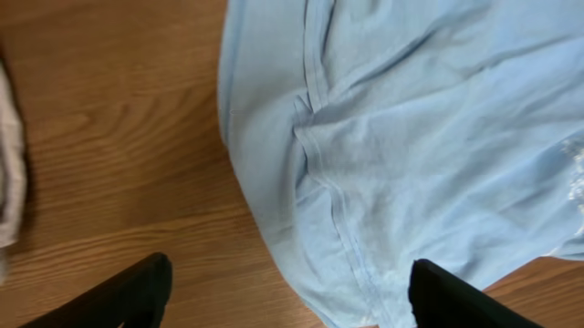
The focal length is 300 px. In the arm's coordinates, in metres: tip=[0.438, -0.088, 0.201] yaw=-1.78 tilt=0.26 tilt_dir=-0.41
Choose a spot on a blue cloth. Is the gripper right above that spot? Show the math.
Blue cloth: pixel (402, 101)
Going straight down, the gripper lands at: (281, 156)
Offset right in the image: about 0.119 m
Offset up in the image: about 0.056 m
Image right, in the arm's axes = (cos(yaw), sin(yaw)) = (cos(-1.78), sin(-1.78)) = (-0.208, -0.978)
Image up, in the arm's axes = (-sin(yaw), cos(yaw)) = (0.978, -0.208)
Move = offset right * image right + offset up * image up = 0.119 * (-0.208, -0.978) + 0.056 * (0.978, -0.208) = (0.030, -0.128) m
New position = tip + move = (0.438, -0.088) + (0.030, -0.128) = (0.468, -0.216) m
Length of the move = sqrt(0.030^2 + (-0.128)^2) = 0.131 m
Lined up (within 0.02 m)? 0.131 >= 0.02, so no
